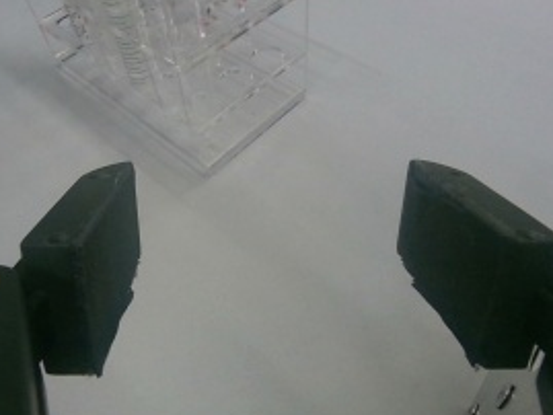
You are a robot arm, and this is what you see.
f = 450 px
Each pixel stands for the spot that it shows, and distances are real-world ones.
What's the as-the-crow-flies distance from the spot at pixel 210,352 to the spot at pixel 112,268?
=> 4.4 in
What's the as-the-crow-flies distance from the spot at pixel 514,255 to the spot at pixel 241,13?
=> 6.3 in
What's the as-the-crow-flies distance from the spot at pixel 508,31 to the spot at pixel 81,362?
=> 12.4 in
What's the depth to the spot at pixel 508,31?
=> 11.5 in
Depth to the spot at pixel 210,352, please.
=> 7.2 in
